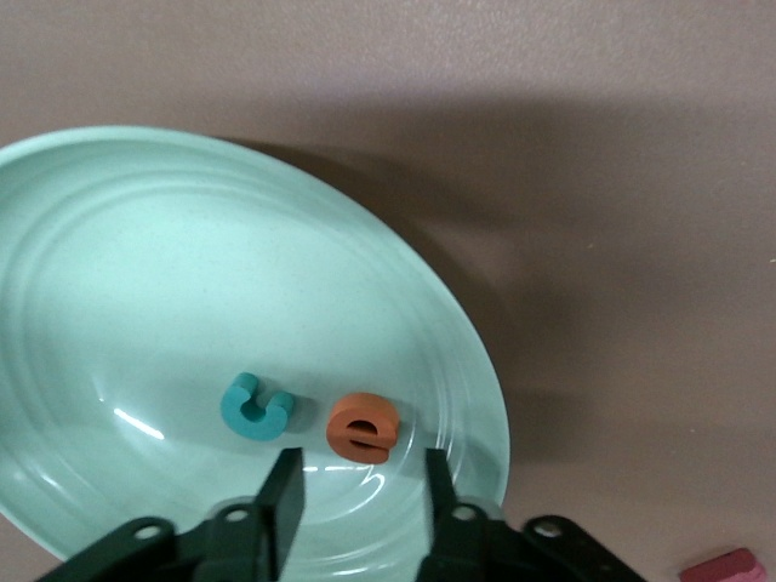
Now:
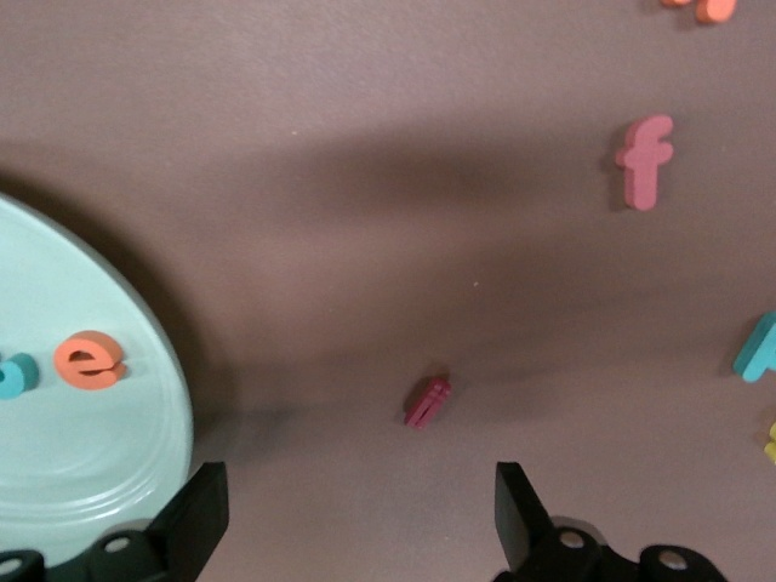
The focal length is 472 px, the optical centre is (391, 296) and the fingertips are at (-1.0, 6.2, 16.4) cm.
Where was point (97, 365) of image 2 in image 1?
[374, 441]
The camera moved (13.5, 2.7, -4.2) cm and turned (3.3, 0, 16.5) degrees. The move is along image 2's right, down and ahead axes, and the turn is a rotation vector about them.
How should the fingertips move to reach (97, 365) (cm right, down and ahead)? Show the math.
Same point in image 1: (374, 441)
Lens distortion: small
Corrected for the turn = (374, 441) rotated by (-3.3, 0, -16.5) degrees = (420, 470)
Shift in x = 420 − 97 = 323 px
Pixels from centre = 420 − 391 = 29 px
Depth = (focal length × move right − pixels from centre × move ahead) / shift = (472 × 13.5 − 29 × (-4.2)) / 323 = (6372 − (-121.8)) / 323 = 6493.8 / 323 = 20.1 cm
Right of the camera ≈ -12.7 cm
Down from the camera ≈ 3.0 cm
Offset = (right, down, depth) − fingertips = (-12.7, 3.0, 20.1) − (-1.0, 6.2, 16.4) = (-11.7, -3.2, 3.7) cm
Is that point where the fingertips would close? no
